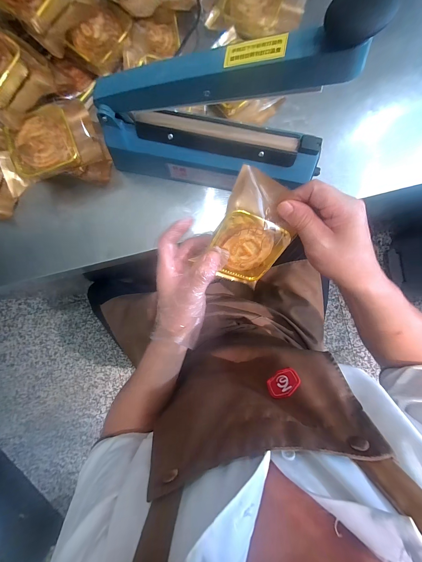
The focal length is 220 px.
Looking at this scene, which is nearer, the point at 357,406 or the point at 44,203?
the point at 357,406

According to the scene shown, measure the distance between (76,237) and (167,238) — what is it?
0.19 metres

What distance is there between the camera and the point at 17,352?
1.11m

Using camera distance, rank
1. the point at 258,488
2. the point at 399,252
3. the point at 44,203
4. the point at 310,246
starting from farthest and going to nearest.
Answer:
the point at 399,252 → the point at 44,203 → the point at 310,246 → the point at 258,488

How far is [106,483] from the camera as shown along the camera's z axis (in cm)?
23.9

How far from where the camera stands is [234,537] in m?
0.14

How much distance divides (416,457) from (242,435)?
0.15m

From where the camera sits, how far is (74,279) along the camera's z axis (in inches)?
44.14

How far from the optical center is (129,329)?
0.60 m

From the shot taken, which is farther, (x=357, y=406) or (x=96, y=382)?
(x=96, y=382)

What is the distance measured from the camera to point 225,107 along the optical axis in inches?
13.11

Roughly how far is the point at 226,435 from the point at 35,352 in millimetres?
1308

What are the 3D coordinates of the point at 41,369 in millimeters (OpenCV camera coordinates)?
(-876, 459, 1119)

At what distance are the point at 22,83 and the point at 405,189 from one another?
1.22m

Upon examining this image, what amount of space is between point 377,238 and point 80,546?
4.409ft

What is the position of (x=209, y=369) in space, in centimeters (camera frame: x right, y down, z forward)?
(-0.2, 13.9, 34.0)

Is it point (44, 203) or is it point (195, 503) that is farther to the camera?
point (44, 203)

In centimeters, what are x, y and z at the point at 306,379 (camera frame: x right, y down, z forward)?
(11.6, 12.1, 26.5)

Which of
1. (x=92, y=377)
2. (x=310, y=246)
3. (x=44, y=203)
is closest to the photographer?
(x=310, y=246)

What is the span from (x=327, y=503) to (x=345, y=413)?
92 millimetres

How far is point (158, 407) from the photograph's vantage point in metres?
0.31

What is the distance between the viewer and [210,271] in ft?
0.84

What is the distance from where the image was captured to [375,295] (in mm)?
252
